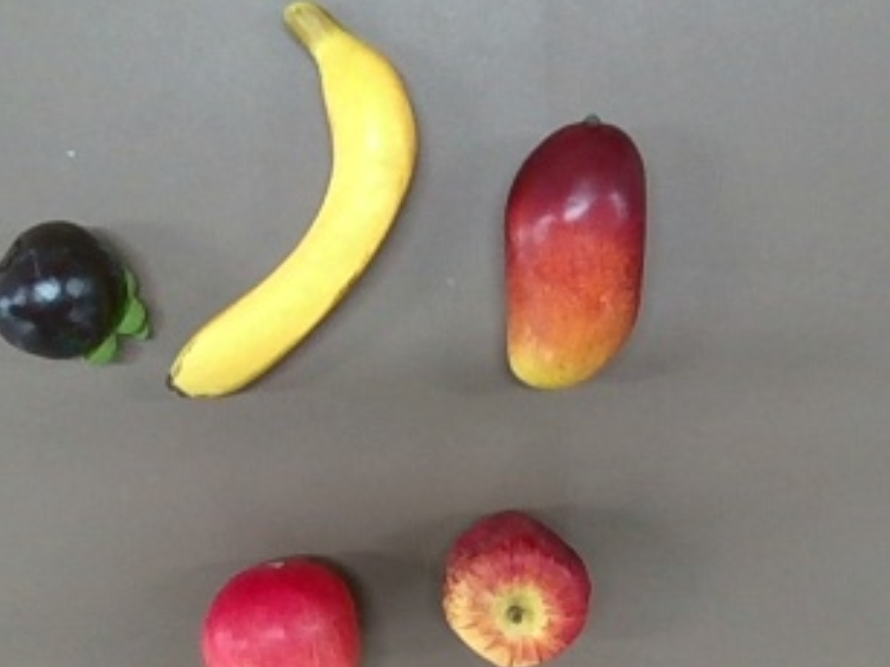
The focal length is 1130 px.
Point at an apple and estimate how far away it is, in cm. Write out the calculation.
Location: (514, 584)
Edge pixels: (460, 537), (568, 645)
Size in the image = √((568 - 460)² + (645 - 537)²) = 153 px
Actual size ≈ 7.1 cm
Depth = focal length × actual size / size in the image = 1130 × 7.1 / 153 = 52.4 cm
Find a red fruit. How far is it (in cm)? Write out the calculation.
Location: (282, 653)
Edge pixels: (201, 646), (358, 646)
Size in the image = 358 - 201 = 157 px
Actual size ≈ 7.4 cm
Depth = focal length × actual size / size in the image = 1130 × 7.4 / 157 = 53.3 cm
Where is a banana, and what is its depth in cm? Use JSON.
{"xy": [276, 314], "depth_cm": 51.1}
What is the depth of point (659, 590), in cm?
58.3
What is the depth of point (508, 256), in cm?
50.2
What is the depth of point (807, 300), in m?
0.545
